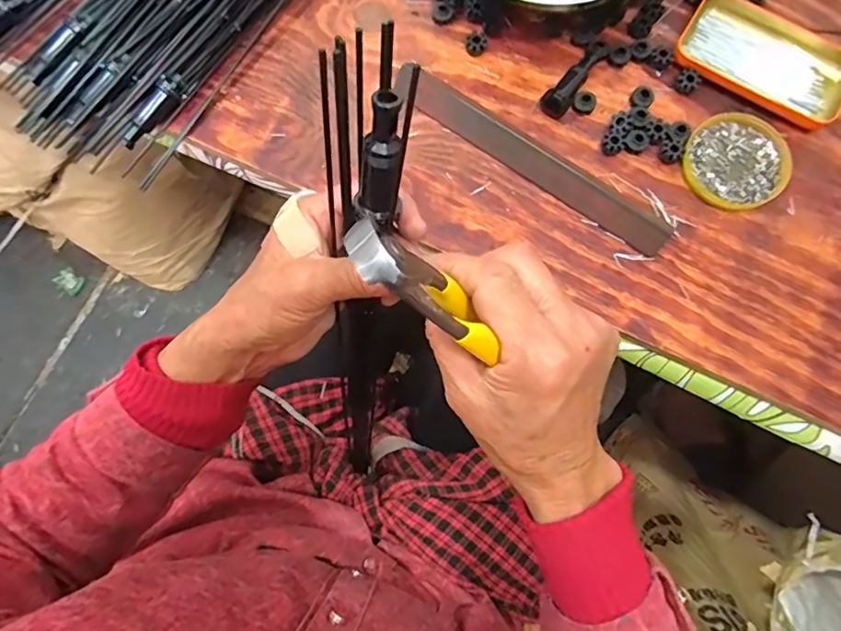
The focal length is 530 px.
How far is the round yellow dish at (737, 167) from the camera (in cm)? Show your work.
Edges: (681, 162), (792, 162)
True size: about 9.3 cm
Apparent size = 792 - 681 = 111 px
Distance = focal length * true size / apparent size = 530 * 9.3 / 111 = 44.4 cm
